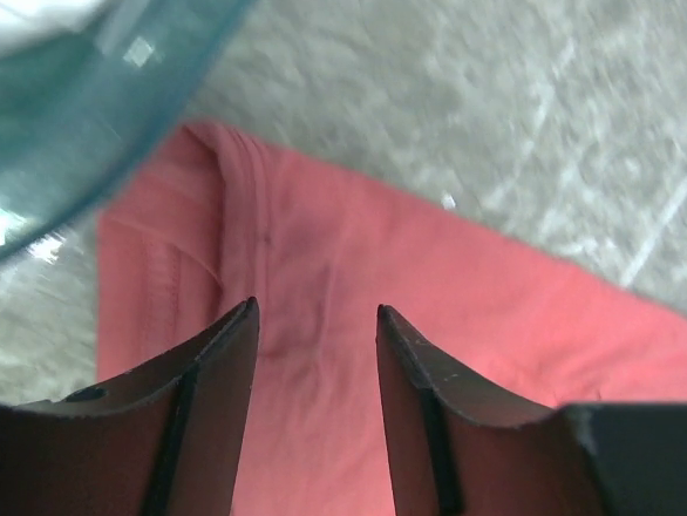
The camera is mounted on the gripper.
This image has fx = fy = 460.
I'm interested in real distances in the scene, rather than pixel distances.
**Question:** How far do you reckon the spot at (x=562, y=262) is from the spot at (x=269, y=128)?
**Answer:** About 0.176 metres, straight-line.

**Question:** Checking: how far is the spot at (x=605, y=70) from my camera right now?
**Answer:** About 0.224 metres.

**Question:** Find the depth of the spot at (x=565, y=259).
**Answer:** About 0.255 metres from the camera.

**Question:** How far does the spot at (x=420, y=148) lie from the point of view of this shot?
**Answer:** It's about 0.198 metres away.

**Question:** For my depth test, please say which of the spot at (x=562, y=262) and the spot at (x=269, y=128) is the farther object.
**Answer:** The spot at (x=562, y=262) is deeper.

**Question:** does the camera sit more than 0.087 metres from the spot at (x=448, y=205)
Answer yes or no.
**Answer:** yes

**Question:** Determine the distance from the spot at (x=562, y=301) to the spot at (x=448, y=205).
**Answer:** I get 0.100 metres.

